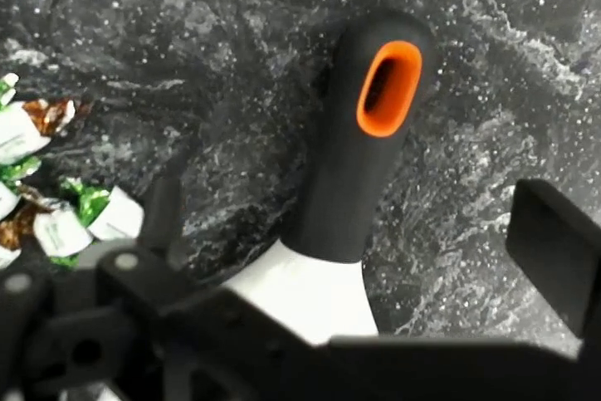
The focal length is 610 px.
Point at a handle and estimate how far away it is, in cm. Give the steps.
Pixel: (385, 50)
Edges: (322, 259), (400, 14)
Size in pixels = √((400 - 322)² + (259 - 14)²) = 257 px
Actual size ≈ 9.7 cm
Distance = focal length × actual size / size in pixels = 610 × 9.7 / 257 = 23.0 cm
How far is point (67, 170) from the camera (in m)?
0.24
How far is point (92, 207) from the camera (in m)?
0.24
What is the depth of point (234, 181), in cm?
25.5
